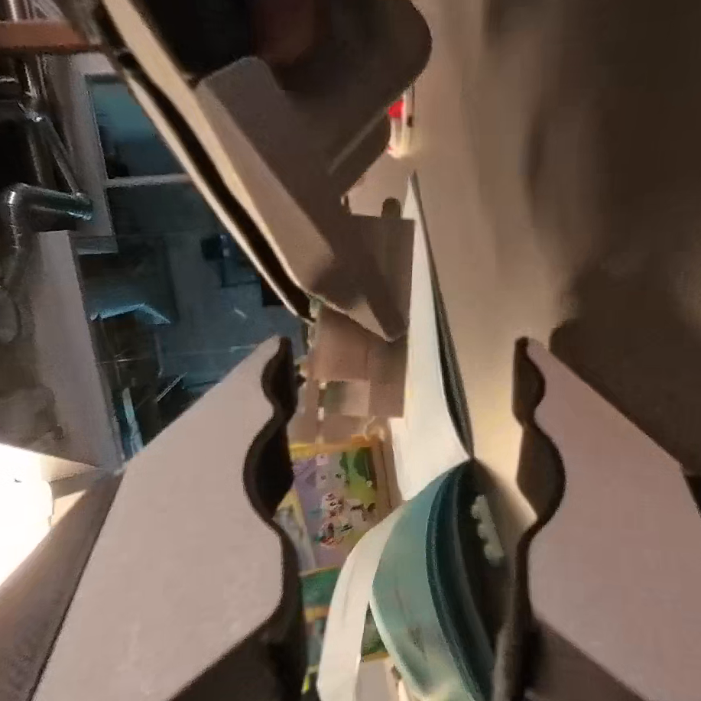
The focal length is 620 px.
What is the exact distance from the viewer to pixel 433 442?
280 millimetres

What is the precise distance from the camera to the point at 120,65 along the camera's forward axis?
187 mm

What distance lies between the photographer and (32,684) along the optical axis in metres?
0.065

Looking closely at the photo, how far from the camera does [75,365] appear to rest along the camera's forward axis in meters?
5.120

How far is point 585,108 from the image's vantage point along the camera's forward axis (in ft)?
0.386

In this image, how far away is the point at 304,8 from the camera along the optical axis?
0.136 metres

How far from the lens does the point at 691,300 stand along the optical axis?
3.54 inches
